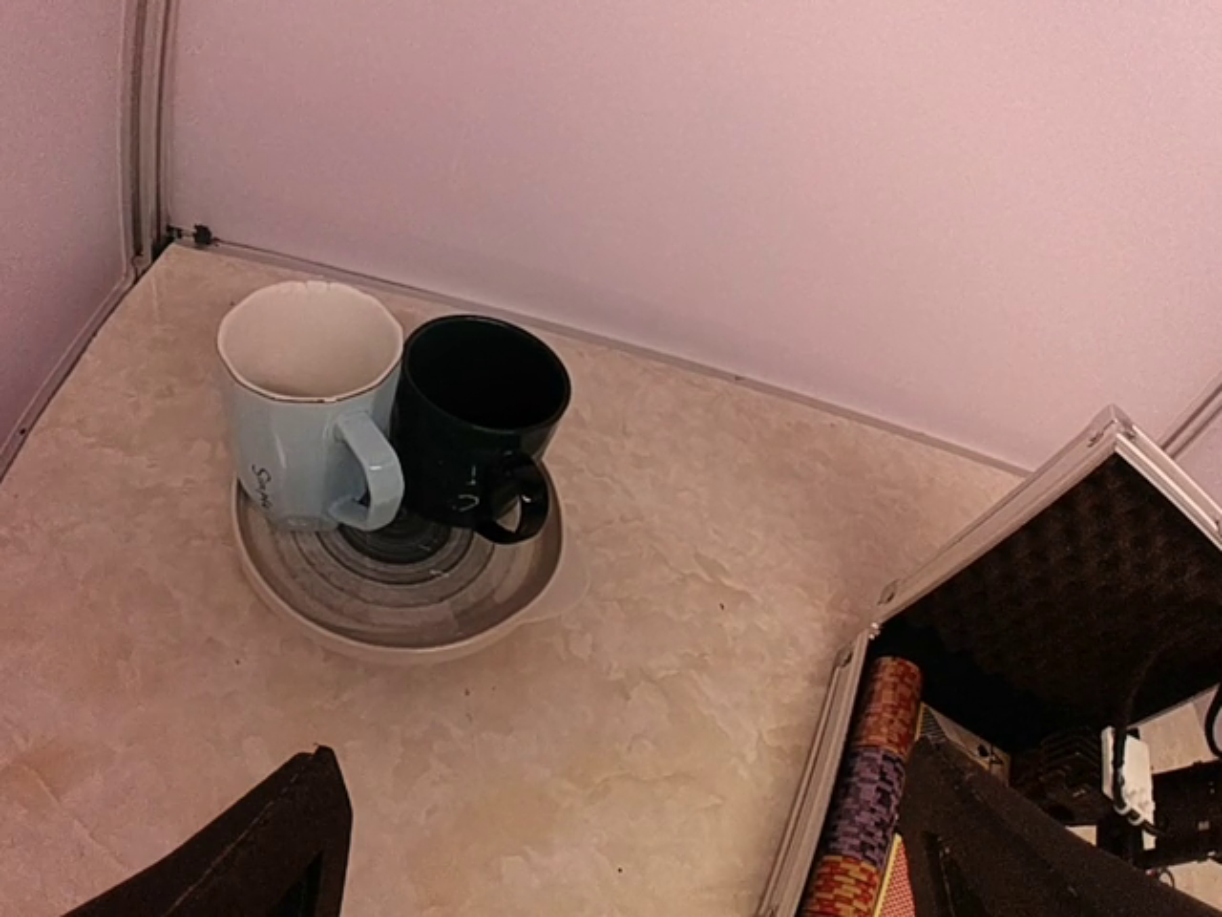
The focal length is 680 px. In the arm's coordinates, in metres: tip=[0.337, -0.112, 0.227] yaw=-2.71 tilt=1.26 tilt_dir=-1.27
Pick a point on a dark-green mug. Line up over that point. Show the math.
Dark-green mug: at (485, 390)
Spot straight below the gripper: (432, 912)
Offset right in the image ≈ -0.016 m (measured parallel to the ground, though from here the point appears right of the landing spot)
Offset up in the image ≈ 0.259 m
Image right, in the arm's axes = (cos(yaw), sin(yaw)) = (cos(-2.71), sin(-2.71)) = (-0.908, -0.418)
Image up, in the arm's axes = (-sin(yaw), cos(yaw)) = (0.418, -0.908)
Move = offset right * image right + offset up * image up = -0.016 * (-0.908, -0.418) + 0.259 * (0.418, -0.908) = (0.123, -0.228) m
Target = tip + move = (0.337, -0.112) + (0.123, -0.228) = (0.460, -0.340) m
Distance to move = sqrt(0.123^2 + (-0.228)^2) = 0.259 m
Lined up already (within 0.02 m)? 0.259 >= 0.02, so no
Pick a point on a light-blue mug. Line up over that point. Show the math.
Light-blue mug: at (312, 352)
Spot straight below the gripper: (432, 912)
Offset right in the image ≈ -0.106 m
Offset up in the image ≈ 0.219 m
Image right, in the arm's axes = (cos(yaw), sin(yaw)) = (cos(-2.71), sin(-2.71)) = (-0.908, -0.418)
Image up, in the arm's axes = (-sin(yaw), cos(yaw)) = (0.418, -0.908)
Move = offset right * image right + offset up * image up = -0.106 * (-0.908, -0.418) + 0.219 * (0.418, -0.908) = (0.188, -0.155) m
Target = tip + move = (0.337, -0.112) + (0.188, -0.155) = (0.525, -0.267) m
Distance to move = sqrt(0.188^2 + (-0.155)^2) = 0.244 m
Lined up already (within 0.02 m)? 0.244 >= 0.02, so no
